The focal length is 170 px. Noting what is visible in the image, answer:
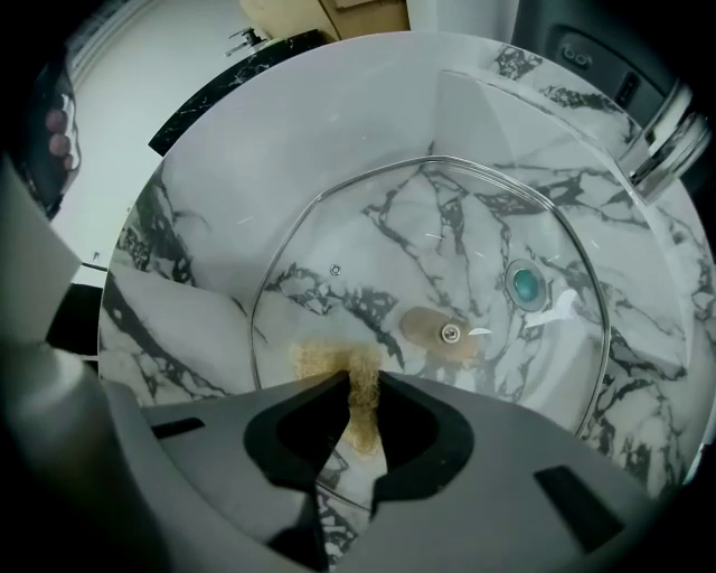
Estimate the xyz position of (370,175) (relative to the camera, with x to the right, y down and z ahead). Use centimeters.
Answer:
(1.0, -10.2, 13.6)

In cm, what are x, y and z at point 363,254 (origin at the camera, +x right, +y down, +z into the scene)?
(0.4, -3.7, 18.5)

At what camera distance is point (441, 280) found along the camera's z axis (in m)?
0.162

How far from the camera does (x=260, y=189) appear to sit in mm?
108

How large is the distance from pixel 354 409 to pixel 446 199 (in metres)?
0.236

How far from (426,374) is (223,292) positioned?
22.6 cm

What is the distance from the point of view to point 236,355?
136 millimetres

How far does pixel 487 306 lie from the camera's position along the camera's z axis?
0.146 metres

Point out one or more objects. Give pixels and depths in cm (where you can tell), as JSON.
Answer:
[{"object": "chrome tap", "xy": [660, 146]}, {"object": "marble sink", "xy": [223, 190], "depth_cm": 9.0}, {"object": "teal drain plug", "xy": [523, 285]}, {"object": "glass pot lid", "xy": [448, 224]}]

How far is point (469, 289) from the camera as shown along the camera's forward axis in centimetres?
15.4

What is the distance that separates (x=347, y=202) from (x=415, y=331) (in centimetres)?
15.5

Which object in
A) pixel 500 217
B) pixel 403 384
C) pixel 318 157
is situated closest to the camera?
pixel 403 384

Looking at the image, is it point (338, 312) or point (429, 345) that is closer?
point (429, 345)

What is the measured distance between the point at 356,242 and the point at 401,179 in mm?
108

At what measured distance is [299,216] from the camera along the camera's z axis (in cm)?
15.2

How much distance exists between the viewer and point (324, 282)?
185mm

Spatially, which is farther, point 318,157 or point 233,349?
point 233,349

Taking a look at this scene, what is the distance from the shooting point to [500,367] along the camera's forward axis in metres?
0.128
